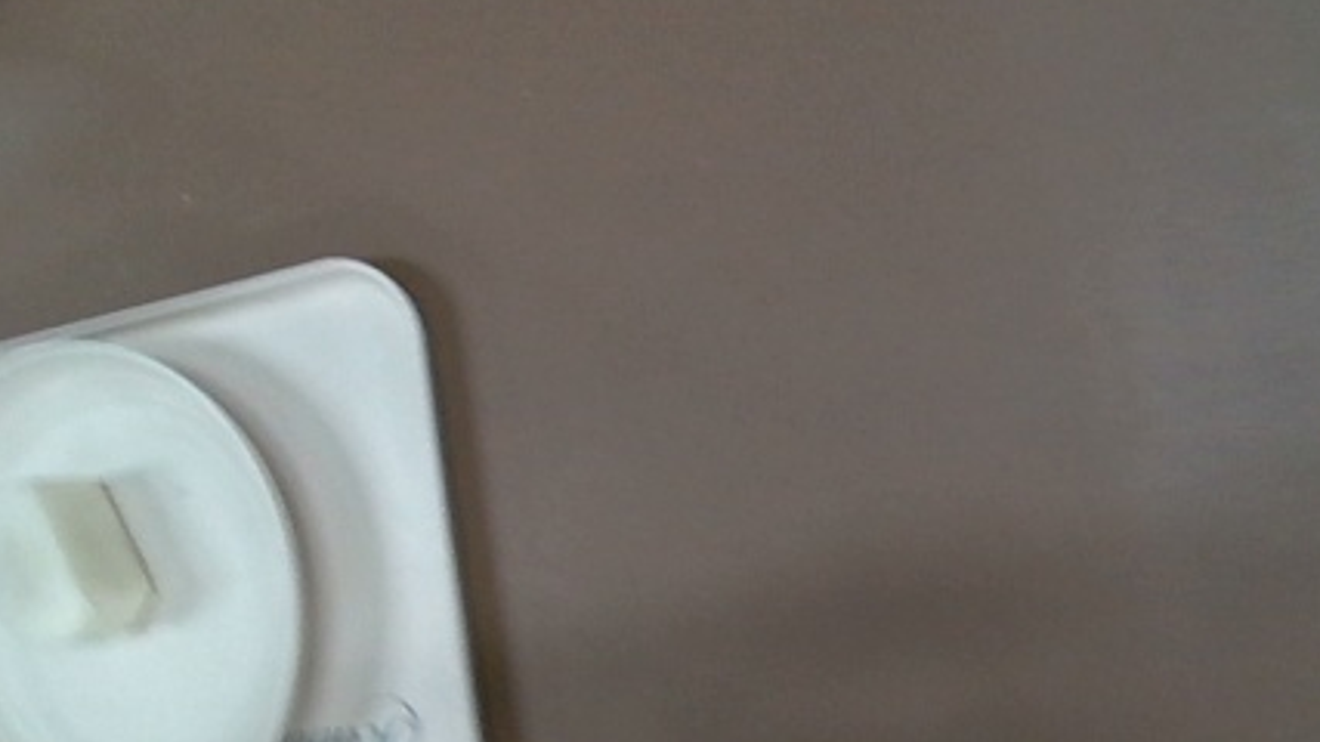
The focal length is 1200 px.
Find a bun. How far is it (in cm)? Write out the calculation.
Pixel: (94, 551)
Edges: (21, 486), (92, 637)
Apparent size = √((92 − 21)² + (637 − 486)²) = 167 px
Physical size ≈ 6.6 cm
Distance = focal length × physical size / apparent size = 1200 × 6.6 / 167 = 47.4 cm
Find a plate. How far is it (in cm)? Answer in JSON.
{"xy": [196, 731], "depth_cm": 44.8}
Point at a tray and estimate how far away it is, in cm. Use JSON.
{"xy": [406, 564], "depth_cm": 42.0}
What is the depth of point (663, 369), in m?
0.39
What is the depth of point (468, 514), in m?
0.41
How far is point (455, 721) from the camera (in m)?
0.41
